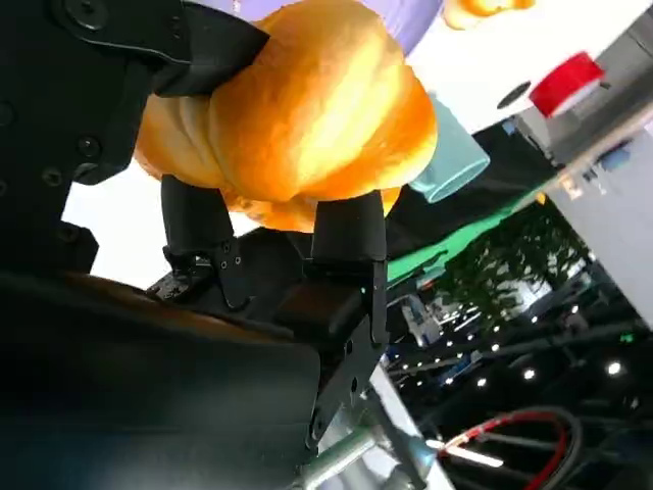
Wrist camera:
Query: Can you tell if pixel [129, 228] is more than 20 cm away from the camera?
Result: yes
Query: What's the depth to pixel [134, 201]?
Result: roughly 31.0 cm
Query: Checking: how far is pixel [134, 201] from pixel [129, 228]?
Result: roughly 4.2 cm
